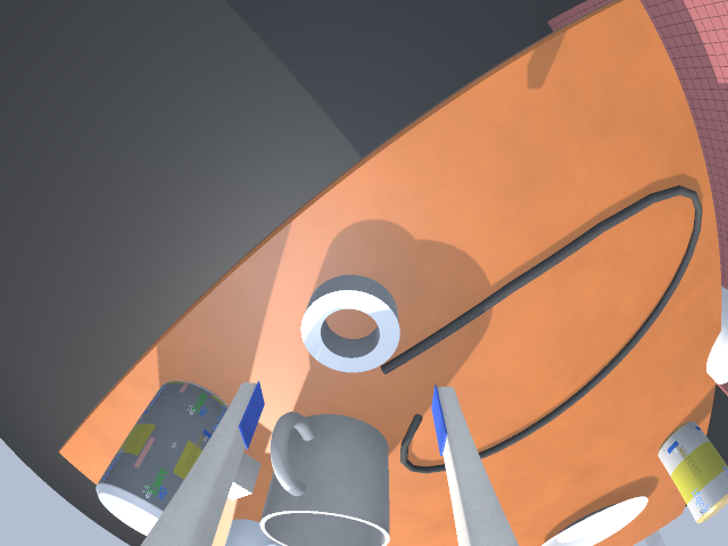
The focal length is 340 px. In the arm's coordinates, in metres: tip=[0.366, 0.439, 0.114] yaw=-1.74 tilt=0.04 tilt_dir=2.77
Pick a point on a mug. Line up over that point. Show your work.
Mug: at (329, 484)
Where the gripper would land: (356, 304)
Error right in the picture ~ -0.015 m
Error up in the picture ~ -0.093 m
Picture right, in the arm's axes = (cos(yaw), sin(yaw)) = (cos(-1.74), sin(-1.74)) = (-0.168, -0.986)
Picture up, in the arm's axes = (-sin(yaw), cos(yaw)) = (0.986, -0.168)
Move = error right * picture right + error up * picture up = -0.015 * (-0.168, -0.986) + (-0.093) * (0.986, -0.168) = (-0.089, 0.030) m
New position = tip + move = (0.366, 0.439) + (-0.089, 0.030) = (0.277, 0.469) m
Length of the move = sqrt((-0.089)**2 + 0.030**2) = 0.094 m
Lined up to begin with (within 0.02 m)? 0.094 >= 0.02, so no
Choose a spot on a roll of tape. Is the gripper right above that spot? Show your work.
Roll of tape: at (347, 348)
Where the gripper would land: (356, 304)
Error right in the picture ~ -0.005 m
Error up in the picture ~ -0.024 m
Picture right, in the arm's axes = (cos(yaw), sin(yaw)) = (cos(-1.74), sin(-1.74)) = (-0.168, -0.986)
Picture up, in the arm's axes = (-sin(yaw), cos(yaw)) = (0.986, -0.168)
Move = error right * picture right + error up * picture up = -0.005 * (-0.168, -0.986) + (-0.024) * (0.986, -0.168) = (-0.023, 0.009) m
New position = tip + move = (0.366, 0.439) + (-0.023, 0.009) = (0.343, 0.448) m
Length of the move = sqrt((-0.023)**2 + 0.009**2) = 0.025 m
Lined up (within 0.02 m)? 0.025 >= 0.02, so no
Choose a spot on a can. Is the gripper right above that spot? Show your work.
Can: at (159, 453)
Where the gripper would land: (356, 304)
Error right in the picture ~ -0.119 m
Error up in the picture ~ -0.071 m
Picture right, in the arm's axes = (cos(yaw), sin(yaw)) = (cos(-1.74), sin(-1.74)) = (-0.168, -0.986)
Picture up, in the arm's axes = (-sin(yaw), cos(yaw)) = (0.986, -0.168)
Move = error right * picture right + error up * picture up = -0.119 * (-0.168, -0.986) + (-0.071) * (0.986, -0.168) = (-0.050, 0.129) m
New position = tip + move = (0.366, 0.439) + (-0.050, 0.129) = (0.316, 0.568) m
Length of the move = sqrt((-0.050)**2 + 0.129**2) = 0.138 m
Lined up (within 0.02 m)? 0.138 >= 0.02, so no
